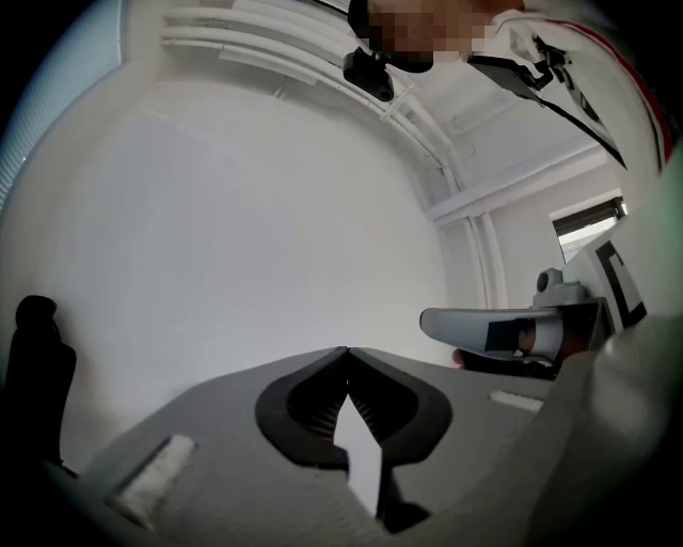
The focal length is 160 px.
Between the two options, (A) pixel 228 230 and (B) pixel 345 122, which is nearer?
(A) pixel 228 230

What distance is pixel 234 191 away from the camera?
583 mm

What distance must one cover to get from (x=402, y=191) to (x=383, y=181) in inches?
9.63

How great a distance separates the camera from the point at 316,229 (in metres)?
0.767

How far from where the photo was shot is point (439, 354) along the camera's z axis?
1149mm

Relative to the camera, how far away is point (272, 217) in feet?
2.167

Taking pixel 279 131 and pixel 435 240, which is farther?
pixel 435 240

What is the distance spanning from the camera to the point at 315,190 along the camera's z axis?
2.647ft

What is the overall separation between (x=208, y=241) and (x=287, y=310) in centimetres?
41.1

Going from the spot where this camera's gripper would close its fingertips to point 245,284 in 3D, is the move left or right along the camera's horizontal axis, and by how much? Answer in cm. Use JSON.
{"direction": "left", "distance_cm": 37.4}

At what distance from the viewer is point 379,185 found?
112.8 cm

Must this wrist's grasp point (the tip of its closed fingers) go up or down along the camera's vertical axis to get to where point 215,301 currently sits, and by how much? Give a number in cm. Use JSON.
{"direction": "down", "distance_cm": 5.6}

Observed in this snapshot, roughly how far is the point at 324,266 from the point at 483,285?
139.5 cm

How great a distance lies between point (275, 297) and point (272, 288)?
36 mm

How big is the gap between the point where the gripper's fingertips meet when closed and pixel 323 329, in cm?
62.2

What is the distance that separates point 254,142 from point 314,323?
978 mm

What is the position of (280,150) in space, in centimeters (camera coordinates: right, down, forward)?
(-34.5, -67.4, 73.8)

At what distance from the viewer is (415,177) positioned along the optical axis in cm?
155.4

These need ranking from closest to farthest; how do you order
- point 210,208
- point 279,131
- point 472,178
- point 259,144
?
point 210,208 < point 259,144 < point 279,131 < point 472,178

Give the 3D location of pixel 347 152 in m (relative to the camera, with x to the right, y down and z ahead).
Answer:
(0.037, -0.875, 1.024)

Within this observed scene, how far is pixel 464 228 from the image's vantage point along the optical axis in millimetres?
1347

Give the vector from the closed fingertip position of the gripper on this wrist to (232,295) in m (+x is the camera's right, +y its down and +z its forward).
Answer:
(-0.414, 0.035, 0.414)

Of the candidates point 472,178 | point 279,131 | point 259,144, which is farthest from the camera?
point 472,178

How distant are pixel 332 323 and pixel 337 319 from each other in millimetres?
31

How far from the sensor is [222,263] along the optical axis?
1.716ft

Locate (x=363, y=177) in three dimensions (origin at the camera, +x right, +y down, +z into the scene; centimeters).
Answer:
(15.0, -66.6, 104.6)

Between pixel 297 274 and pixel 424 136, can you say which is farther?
pixel 424 136
